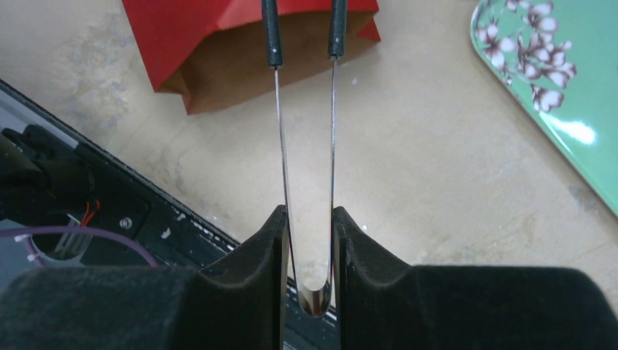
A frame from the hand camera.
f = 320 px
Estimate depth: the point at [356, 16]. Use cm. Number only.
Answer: 26.9
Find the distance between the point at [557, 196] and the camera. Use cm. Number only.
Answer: 32.6
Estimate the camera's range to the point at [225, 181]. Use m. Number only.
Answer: 0.376
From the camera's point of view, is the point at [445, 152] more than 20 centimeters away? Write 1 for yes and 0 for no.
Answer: 1
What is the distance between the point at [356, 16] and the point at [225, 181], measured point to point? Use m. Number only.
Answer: 0.228
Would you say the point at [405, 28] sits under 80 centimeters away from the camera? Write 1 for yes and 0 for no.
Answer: 1
